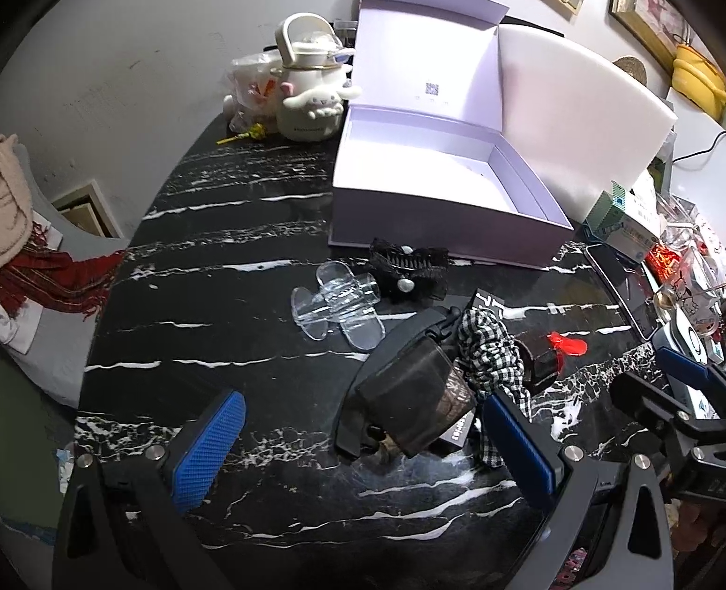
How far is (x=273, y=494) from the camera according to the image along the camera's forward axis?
12.8cm

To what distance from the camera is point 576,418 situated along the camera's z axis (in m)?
0.165

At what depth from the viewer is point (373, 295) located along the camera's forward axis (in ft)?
0.660

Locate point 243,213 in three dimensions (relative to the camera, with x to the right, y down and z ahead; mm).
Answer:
(-120, -82, 264)

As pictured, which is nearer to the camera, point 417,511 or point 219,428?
point 219,428

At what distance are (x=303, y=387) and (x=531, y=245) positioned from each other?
22.9cm

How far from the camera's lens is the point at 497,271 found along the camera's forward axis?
24.7cm

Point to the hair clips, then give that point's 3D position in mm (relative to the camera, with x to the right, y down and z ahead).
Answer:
(336, 304), at (-17, 6, 187)

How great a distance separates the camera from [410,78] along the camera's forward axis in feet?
1.034

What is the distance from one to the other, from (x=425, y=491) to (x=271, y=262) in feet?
0.663

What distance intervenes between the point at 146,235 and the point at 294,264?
0.594ft

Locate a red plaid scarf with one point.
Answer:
[48, 281]

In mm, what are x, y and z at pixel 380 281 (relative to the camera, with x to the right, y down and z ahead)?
(13, -10, 210)

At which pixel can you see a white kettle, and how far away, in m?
(311,102), 0.293 m

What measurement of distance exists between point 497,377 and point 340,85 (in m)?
0.368

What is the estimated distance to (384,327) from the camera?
200 mm

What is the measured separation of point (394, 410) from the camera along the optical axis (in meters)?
0.119

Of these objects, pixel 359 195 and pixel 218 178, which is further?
pixel 218 178

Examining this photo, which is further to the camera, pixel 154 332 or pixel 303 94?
pixel 303 94

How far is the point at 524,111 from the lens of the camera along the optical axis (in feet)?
0.972
